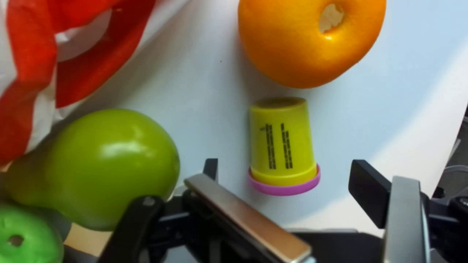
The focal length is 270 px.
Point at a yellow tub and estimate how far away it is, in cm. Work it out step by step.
Position in the image: (281, 142)
Endpoints: (282, 98), (284, 187)
Size in pixels = sqrt((284 - 282)^2 + (187 - 98)^2) = 89 px
Real size ≈ 6.0 cm
Depth = focal length * real size / size in pixels = 270 * 6.0 / 89 = 18.2 cm
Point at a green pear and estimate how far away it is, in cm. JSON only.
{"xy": [113, 164], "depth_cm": 13.2}
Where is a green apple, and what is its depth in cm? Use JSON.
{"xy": [26, 237], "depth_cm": 14.9}
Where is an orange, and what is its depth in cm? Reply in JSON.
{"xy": [307, 44], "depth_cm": 12.4}
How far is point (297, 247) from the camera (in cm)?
7.3
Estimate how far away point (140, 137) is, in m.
0.14
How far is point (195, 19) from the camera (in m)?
0.16
